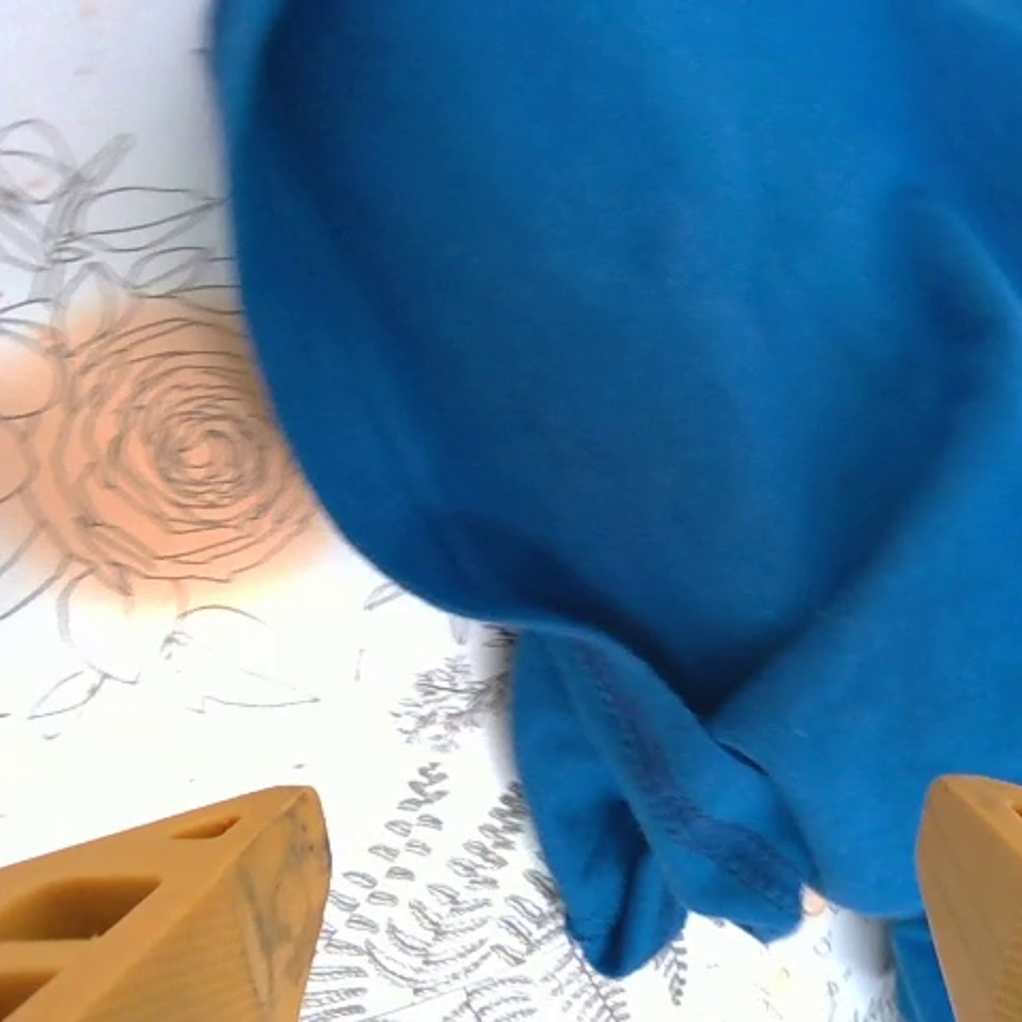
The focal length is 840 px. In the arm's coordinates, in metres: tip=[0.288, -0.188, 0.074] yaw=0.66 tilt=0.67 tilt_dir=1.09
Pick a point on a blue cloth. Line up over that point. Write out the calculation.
Blue cloth: pixel (697, 331)
Where the gripper would land: (402, 660)
Error right in the image ≈ 0.035 m
Error up in the image ≈ 0.055 m
Image right, in the arm's axes = (cos(yaw), sin(yaw)) = (cos(0.66), sin(0.66)) = (0.790, 0.613)
Image up, in the arm's axes = (-sin(yaw), cos(yaw)) = (-0.613, 0.790)
Move = error right × image right + error up × image up = 0.035 × (0.790, 0.613) + 0.055 × (-0.613, 0.790) = (-0.006, 0.065) m
Goal = tip + move = (0.288, -0.188) + (-0.006, 0.065) = (0.282, -0.123) m
Length of the move = √((-0.006)² + 0.065²) = 0.065 m
Lined up already (within 0.02 m)? 0.065 ≥ 0.02, so no
